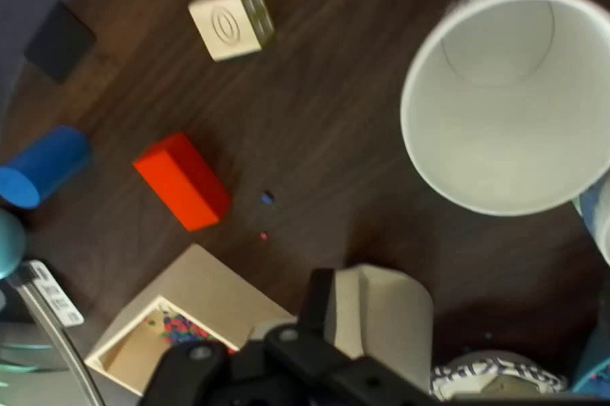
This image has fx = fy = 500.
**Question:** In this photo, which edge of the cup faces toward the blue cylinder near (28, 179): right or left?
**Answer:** left

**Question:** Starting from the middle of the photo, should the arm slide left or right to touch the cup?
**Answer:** right

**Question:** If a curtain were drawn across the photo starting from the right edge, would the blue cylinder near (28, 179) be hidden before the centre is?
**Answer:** no

